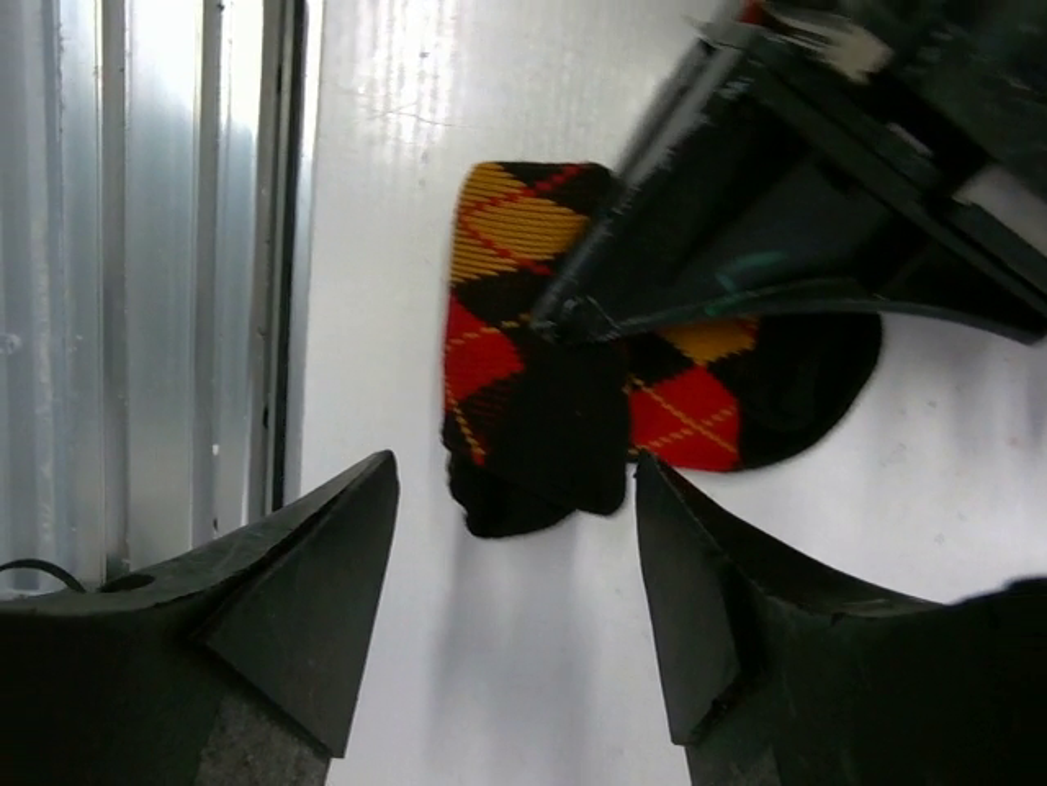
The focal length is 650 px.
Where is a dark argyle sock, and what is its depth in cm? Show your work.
Location: (535, 410)
Opposite edges: (535, 164), (535, 529)
Size in the image = 529 - 164 = 365 px
Real size ≈ 10.0 cm
Depth = focal length · real size / size in the image = 650 · 10.0 / 365 = 17.8 cm
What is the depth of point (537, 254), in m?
0.17
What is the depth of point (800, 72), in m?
0.12
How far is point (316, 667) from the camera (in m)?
0.10
